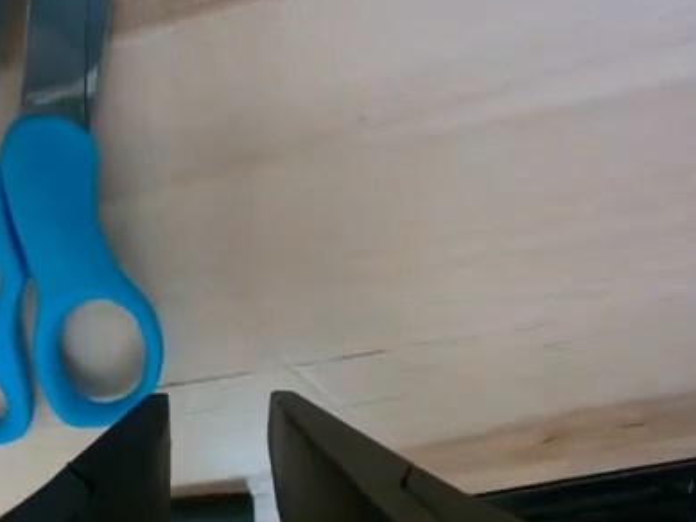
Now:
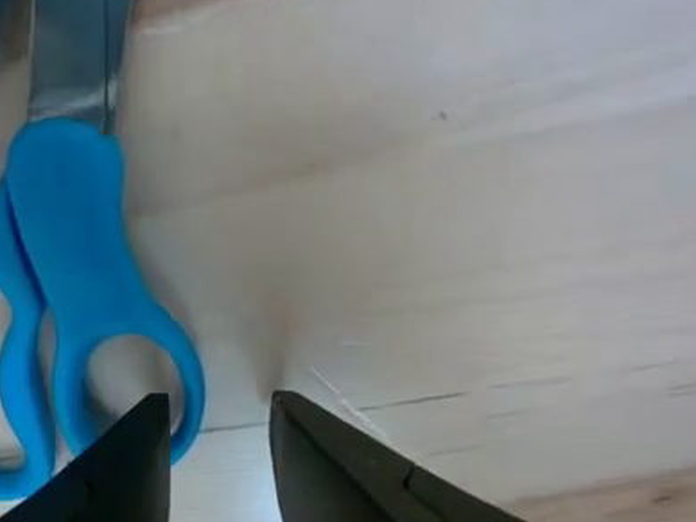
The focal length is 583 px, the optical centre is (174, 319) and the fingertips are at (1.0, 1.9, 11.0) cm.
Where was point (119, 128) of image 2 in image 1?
[96, 125]
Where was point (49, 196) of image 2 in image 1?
[36, 180]
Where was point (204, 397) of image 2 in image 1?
[162, 356]
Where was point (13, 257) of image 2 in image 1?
[3, 232]
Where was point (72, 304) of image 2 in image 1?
[52, 273]
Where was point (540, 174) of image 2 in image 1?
[442, 167]
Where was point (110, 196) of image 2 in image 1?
[87, 182]
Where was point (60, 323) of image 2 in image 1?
[41, 289]
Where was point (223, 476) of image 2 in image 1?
[180, 426]
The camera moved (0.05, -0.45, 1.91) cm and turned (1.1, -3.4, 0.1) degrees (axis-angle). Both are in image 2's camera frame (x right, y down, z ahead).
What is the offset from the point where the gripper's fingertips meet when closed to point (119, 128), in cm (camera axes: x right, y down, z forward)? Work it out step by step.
Same point in image 1: (96, 125)
Lens distortion: small, but the parallax is too slight for a reliable depth
Estimated depth: about 9.3 cm
Right of the camera = (x - centre x) * depth / focal length = (119 - 174) * 9.3 / 583 = -0.9 cm
Down from the camera = (y - centre y) * depth / focal length = (128 - 319) * 9.3 / 583 = -3.0 cm
From the fingertips = (right, down, depth) - fingertips = (-0.9, -3.0, 9.3) - (1.0, 1.9, 11.0) = (-1.9, -4.9, -1.7) cm
Would the fingertips close on that exact spot? no
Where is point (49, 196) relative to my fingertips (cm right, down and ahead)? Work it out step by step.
Same point in image 1: (36, 180)
Lens distortion: small
Corrected for the turn = (36, 180) rotated by (-1.1, 3.4, -0.1) degrees = (72, 194)
Parallax in x = 72 - 49 = 23 px
Pixels from centre = 72 - 174 = -102 px
Depth = (focal length * move right - pixels from centre * move ahead) / parallax = (583 * 0.05 - (-102) * 1.91) / 23 = (29.15 - (-194.82)) / 23 = 223.97 / 23 = 9.7 cm
Right of the camera = (x - centre x) * depth / focal length = (49 - 174) * 9.7 / 583 = -2.1 cm
Down from the camera = (y - centre y) * depth / focal length = (196 - 319) * 9.7 / 583 = -2.0 cm
From the fingertips = (right, down, depth) - fingertips = (-2.1, -2.0, 9.7) - (1.0, 1.9, 11.0) = (-3.1, -3.9, -1.3) cm
Would the fingertips close on that exact spot? no
